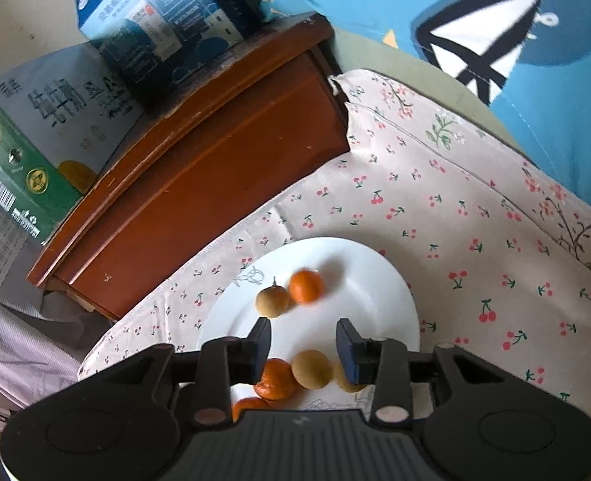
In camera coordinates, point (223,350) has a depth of 0.087 m.
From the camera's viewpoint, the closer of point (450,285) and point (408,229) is point (450,285).
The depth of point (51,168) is 0.246 m.
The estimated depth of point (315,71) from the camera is 0.294 m.
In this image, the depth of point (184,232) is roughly 0.364 m.
